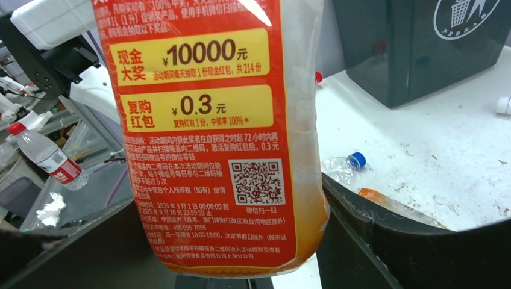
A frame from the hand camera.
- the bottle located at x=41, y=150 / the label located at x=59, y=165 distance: 5.7 centimeters
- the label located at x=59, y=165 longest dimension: 8.5 centimeters
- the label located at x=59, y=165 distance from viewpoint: 69.1 centimeters
